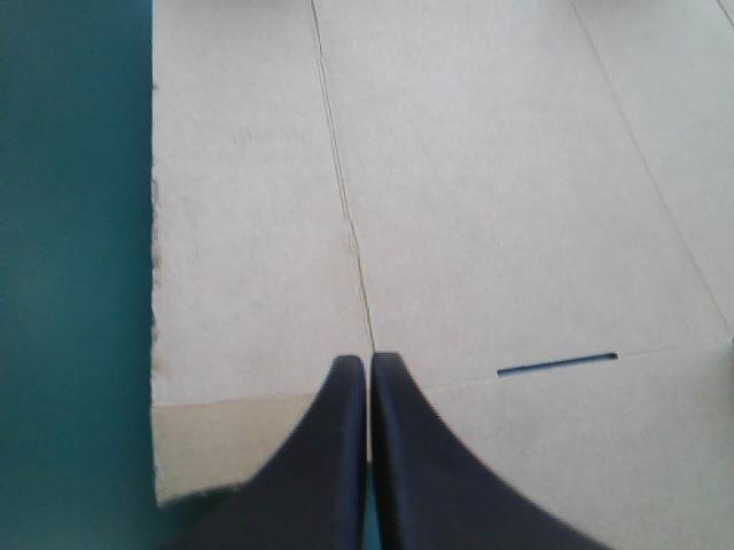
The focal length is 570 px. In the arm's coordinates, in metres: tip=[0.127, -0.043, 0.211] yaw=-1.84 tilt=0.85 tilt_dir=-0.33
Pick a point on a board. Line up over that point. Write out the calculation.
Board: pixel (493, 172)
Going straight down, the gripper lands at: (348, 475)
Gap right in the image ≈ 0.083 m
Gap up in the image ≈ 0.157 m
Image right, in the arm's axes = (cos(yaw), sin(yaw)) = (cos(-1.84), sin(-1.84)) = (-0.266, -0.964)
Image up, in the arm's axes = (-sin(yaw), cos(yaw)) = (0.964, -0.266)
Move = gap right × image right + gap up × image up = 0.083 × (-0.266, -0.964) + 0.157 × (0.964, -0.266) = (0.129, -0.122) m
Goal = tip + move = (0.127, -0.043) + (0.129, -0.122) = (0.256, -0.165) m
Distance to move = √(0.129² + (-0.122)²) = 0.178 m
Lined up already (within 0.02 m)? 0.178 ≥ 0.02, so no
